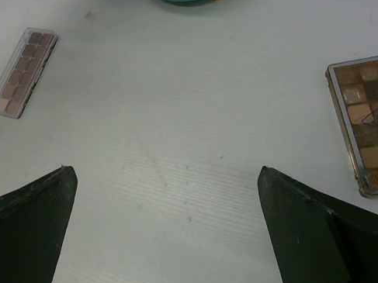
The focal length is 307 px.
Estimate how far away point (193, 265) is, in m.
0.277
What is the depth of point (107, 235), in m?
0.307
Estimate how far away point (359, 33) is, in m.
0.313
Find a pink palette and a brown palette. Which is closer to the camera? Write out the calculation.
Pink palette: pixel (22, 84), depth ≈ 40.2 cm
Brown palette: pixel (373, 125), depth ≈ 27.3 cm
Comparison: 27.3 < 40.2
Closer to the camera: brown palette
